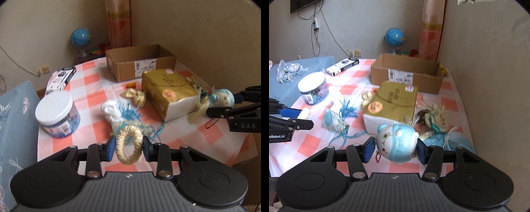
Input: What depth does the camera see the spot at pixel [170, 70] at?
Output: approximately 32.5 cm
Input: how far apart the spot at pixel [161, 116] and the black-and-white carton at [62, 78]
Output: approximately 37.1 cm
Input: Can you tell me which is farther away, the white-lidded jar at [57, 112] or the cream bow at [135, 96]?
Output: the cream bow
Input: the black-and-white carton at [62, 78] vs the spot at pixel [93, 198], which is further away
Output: the black-and-white carton at [62, 78]
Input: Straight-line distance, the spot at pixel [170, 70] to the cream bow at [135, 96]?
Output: approximately 13.0 cm
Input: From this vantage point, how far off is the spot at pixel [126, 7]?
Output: approximately 66.5 cm
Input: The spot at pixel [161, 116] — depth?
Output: approximately 27.2 cm
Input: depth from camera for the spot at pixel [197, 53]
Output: approximately 38.0 cm
